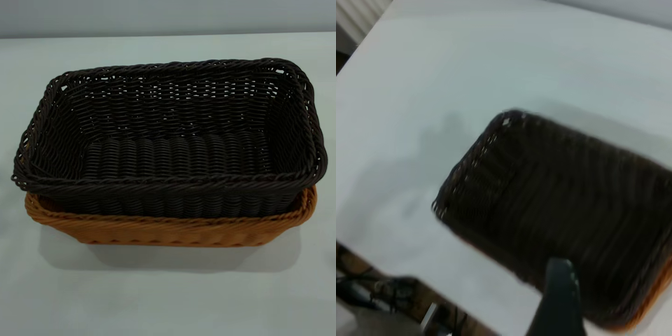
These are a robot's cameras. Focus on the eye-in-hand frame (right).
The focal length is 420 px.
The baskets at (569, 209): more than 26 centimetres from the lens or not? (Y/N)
Y
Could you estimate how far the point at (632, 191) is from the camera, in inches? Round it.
23
